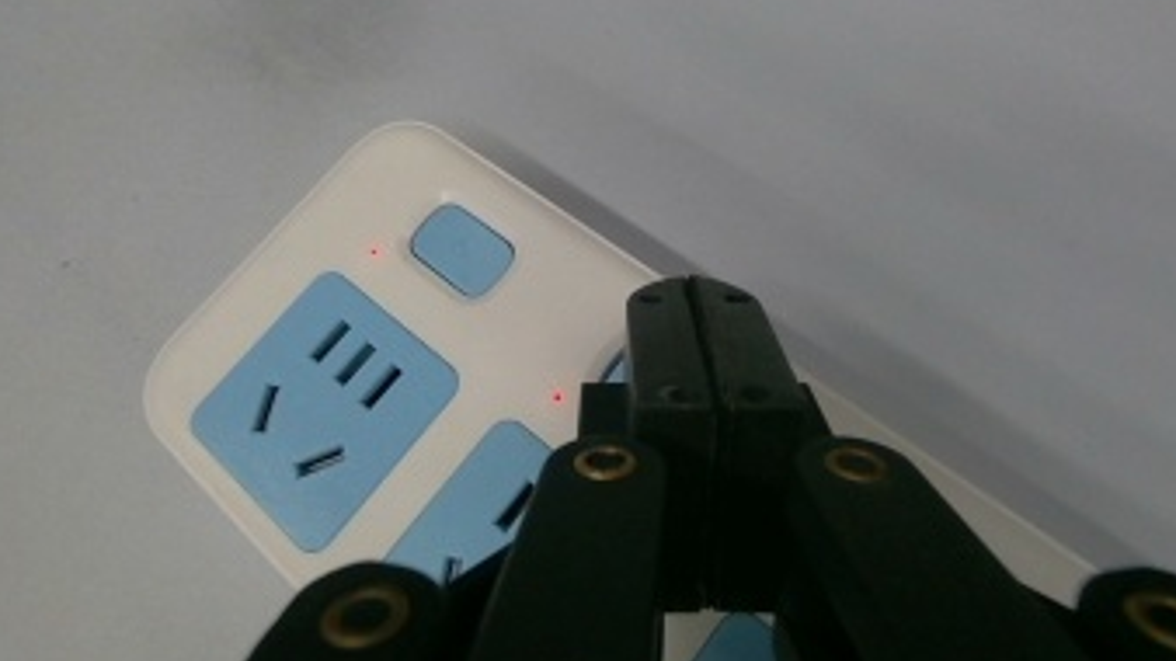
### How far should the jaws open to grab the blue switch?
1.1 cm

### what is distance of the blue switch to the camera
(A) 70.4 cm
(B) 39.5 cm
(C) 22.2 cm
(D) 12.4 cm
(D) 12.4 cm

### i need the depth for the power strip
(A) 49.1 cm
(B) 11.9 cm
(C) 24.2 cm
(B) 11.9 cm

